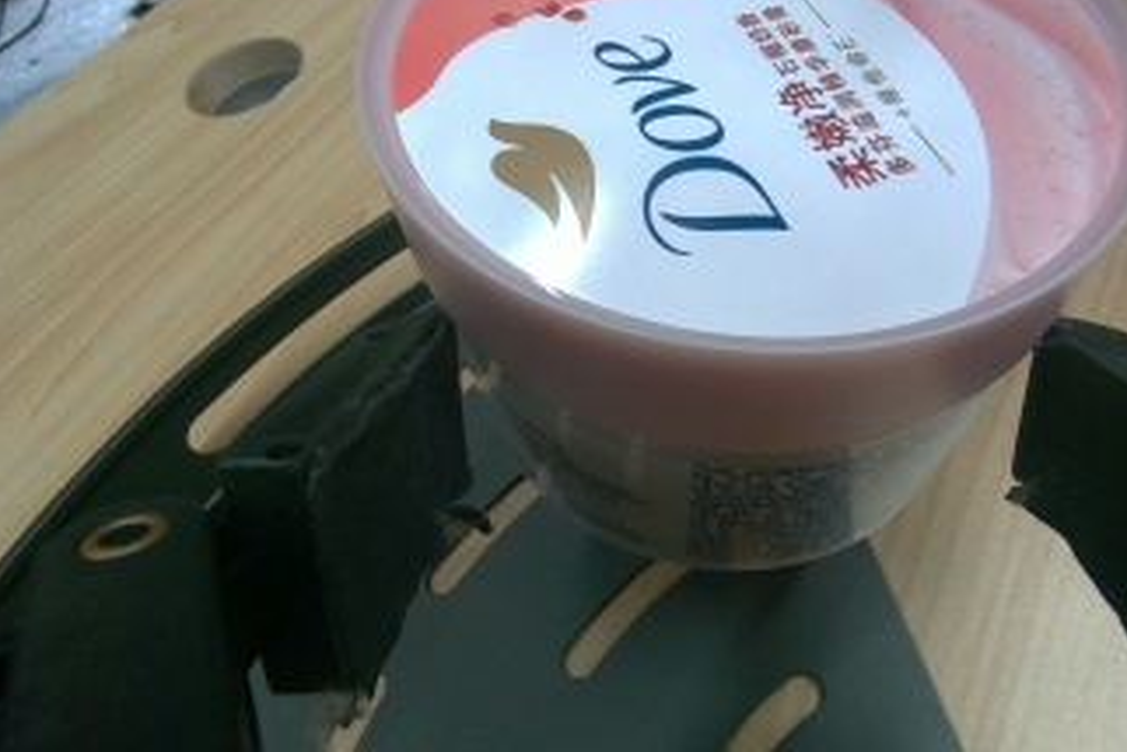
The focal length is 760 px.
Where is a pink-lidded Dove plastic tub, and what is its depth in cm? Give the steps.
Location: (768, 134)
Edges: (411, 239), (1111, 239)
Size in pixels = 1111 - 411 = 700 px
True size ≈ 6.6 cm
Distance = focal length · true size / size in pixels = 760 · 6.6 / 700 = 7.2 cm
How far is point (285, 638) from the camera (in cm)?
6.9
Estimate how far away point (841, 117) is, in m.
0.077
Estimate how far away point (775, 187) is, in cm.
7.2
